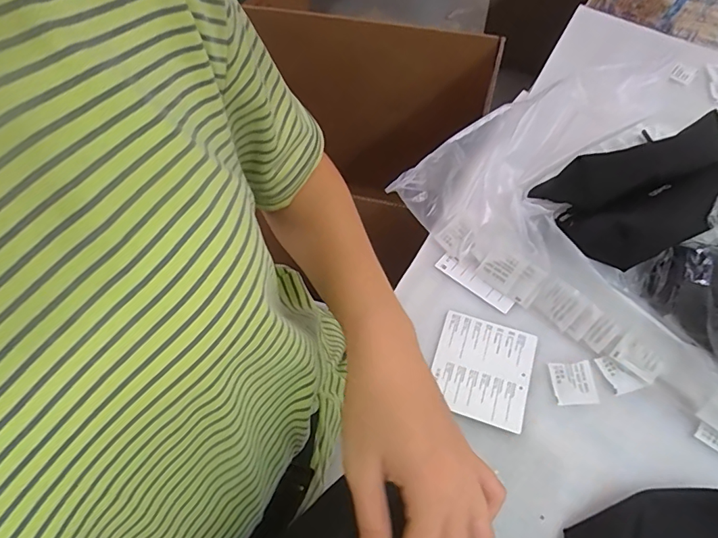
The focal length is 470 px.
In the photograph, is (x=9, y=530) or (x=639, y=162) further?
(x=639, y=162)

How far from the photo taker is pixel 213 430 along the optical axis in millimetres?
242

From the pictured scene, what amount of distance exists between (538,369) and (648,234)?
15.9 centimetres

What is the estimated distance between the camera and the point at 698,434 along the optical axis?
403 mm

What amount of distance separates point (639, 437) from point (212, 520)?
0.356 meters

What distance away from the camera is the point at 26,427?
0.567 feet

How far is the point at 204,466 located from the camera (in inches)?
9.89

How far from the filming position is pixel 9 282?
0.166m

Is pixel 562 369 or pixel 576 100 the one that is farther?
pixel 576 100

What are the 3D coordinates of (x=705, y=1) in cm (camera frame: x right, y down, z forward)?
(55.1, -42.5, 74.5)

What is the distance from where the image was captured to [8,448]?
0.170 meters

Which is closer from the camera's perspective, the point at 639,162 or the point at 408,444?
the point at 408,444

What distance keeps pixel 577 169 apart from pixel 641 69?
0.198 metres

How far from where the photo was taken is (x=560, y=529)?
0.375 meters

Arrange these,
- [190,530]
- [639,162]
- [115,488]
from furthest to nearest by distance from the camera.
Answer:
1. [639,162]
2. [190,530]
3. [115,488]

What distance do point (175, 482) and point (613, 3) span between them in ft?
2.908

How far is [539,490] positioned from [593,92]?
0.452m

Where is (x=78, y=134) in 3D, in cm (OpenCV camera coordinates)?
(-10.4, -5.0, 17.3)

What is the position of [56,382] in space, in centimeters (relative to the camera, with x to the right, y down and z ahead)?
(-11.4, 4.3, 17.7)

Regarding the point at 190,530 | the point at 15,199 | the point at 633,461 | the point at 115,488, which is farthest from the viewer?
the point at 633,461

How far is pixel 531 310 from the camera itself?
1.554 ft

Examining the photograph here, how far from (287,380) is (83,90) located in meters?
0.179

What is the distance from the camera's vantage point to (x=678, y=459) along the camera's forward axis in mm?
395
